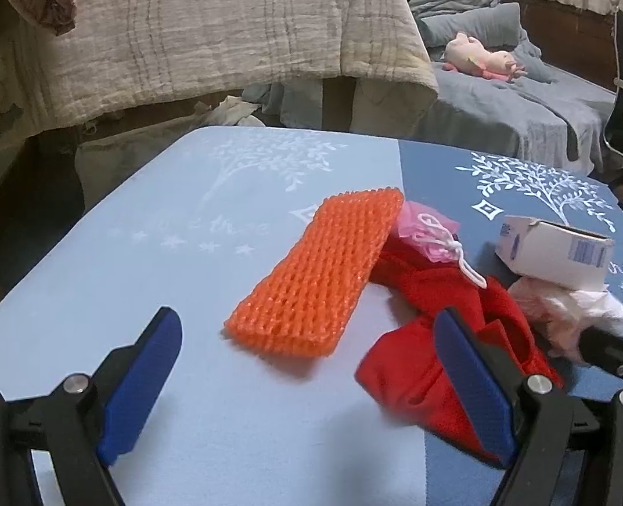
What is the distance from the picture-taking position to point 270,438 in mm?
149

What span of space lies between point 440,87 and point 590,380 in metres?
0.989

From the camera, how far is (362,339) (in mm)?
195

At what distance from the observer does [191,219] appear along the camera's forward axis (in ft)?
0.927

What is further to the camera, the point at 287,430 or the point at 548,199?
the point at 548,199

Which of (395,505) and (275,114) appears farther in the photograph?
(275,114)

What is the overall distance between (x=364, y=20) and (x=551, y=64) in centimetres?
257.4

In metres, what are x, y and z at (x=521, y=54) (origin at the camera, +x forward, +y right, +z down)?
(1.328, 1.038, -0.942)

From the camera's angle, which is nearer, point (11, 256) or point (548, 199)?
point (548, 199)

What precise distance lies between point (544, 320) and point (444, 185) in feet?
0.650

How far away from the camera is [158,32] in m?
0.426

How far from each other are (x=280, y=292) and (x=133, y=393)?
4.66 inches

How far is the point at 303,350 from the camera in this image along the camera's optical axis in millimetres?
167

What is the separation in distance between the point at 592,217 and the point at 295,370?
35.0 centimetres

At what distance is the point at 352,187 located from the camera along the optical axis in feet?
1.068

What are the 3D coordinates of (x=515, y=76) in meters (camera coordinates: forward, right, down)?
(1.041, 0.757, -0.631)

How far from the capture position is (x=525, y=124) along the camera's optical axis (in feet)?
2.480

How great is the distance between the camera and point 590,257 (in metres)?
0.146

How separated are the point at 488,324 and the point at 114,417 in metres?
0.158

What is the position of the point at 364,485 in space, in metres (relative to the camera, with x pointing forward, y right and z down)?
(0.131, 0.023, 0.102)

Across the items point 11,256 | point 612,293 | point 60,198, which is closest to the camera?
point 612,293

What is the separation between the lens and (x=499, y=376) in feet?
0.252

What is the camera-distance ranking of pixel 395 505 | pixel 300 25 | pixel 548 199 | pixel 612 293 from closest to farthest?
pixel 395 505 → pixel 612 293 → pixel 548 199 → pixel 300 25
